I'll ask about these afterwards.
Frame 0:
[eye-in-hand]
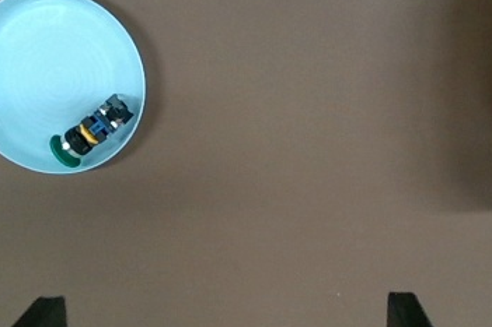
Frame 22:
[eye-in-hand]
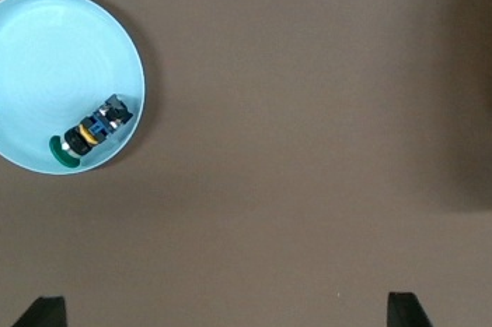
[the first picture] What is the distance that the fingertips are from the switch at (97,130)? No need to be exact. The separation between the fingertips and the switch at (97,130) measures 381 mm.
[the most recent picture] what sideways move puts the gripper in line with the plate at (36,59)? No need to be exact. The lateral move that lines the hand up with the plate at (36,59) is 220 mm left.
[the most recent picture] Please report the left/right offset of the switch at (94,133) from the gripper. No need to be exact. The side-to-side move that centers the gripper on the switch at (94,133) is 152 mm left.
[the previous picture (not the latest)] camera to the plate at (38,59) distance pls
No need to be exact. The plate at (38,59) lies at roughly 542 mm from the camera.
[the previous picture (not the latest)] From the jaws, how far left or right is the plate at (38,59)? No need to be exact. The TCP must translate sideways to align with the plate at (38,59), by 217 mm left.
